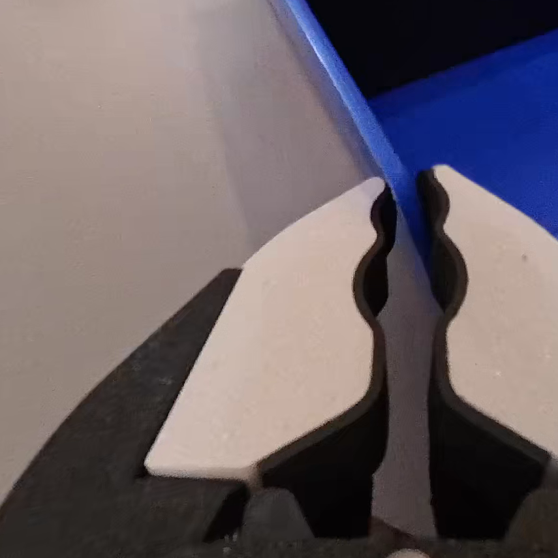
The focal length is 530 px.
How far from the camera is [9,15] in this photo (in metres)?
0.354

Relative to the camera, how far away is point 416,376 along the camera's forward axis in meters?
0.202

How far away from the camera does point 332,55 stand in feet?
0.455

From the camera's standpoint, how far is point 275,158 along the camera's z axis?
0.872 feet

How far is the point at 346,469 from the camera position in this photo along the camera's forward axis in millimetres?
74

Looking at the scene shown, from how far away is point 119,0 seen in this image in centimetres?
34.6

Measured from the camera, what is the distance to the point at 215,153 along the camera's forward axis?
0.899ft

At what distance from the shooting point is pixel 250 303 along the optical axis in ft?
0.300
